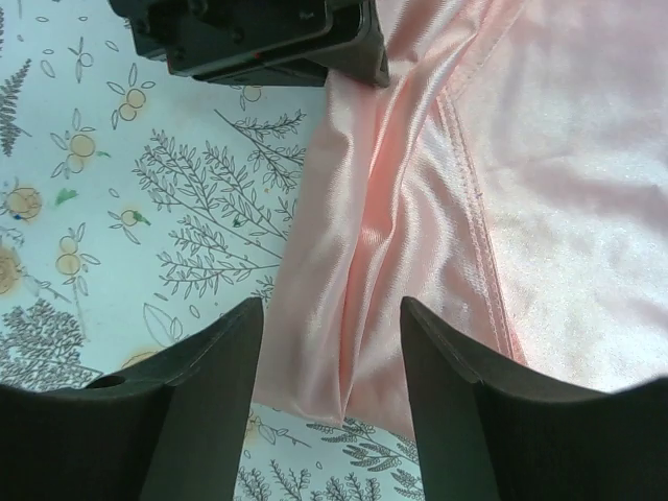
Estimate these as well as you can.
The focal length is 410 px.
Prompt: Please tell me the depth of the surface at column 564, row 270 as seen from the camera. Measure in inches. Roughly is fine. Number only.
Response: 7

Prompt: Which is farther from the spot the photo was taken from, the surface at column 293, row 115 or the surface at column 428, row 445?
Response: surface at column 293, row 115

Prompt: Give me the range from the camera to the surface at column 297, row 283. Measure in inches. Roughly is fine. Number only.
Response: 7

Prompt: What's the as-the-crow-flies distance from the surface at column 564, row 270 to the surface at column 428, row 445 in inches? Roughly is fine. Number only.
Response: 5

